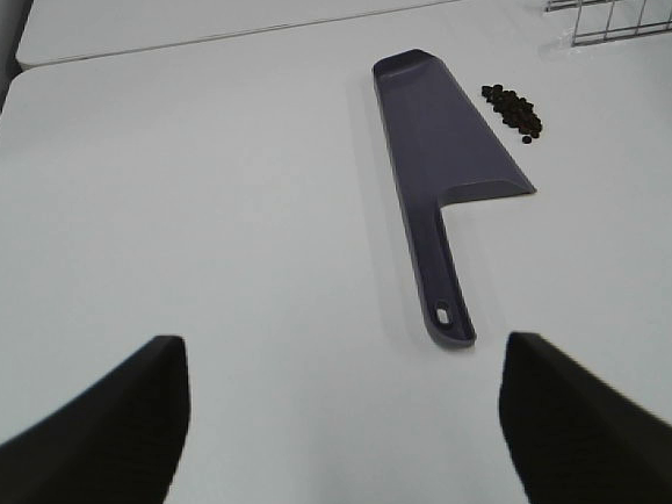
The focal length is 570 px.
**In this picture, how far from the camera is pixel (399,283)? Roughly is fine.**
approx. 17 inches

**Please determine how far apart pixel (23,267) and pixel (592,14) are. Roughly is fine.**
approx. 26 inches

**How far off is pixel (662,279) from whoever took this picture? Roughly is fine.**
approx. 17 inches

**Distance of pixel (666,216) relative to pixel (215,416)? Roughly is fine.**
approx. 15 inches

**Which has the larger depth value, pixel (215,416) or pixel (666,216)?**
pixel (666,216)

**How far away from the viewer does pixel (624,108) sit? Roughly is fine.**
approx. 22 inches

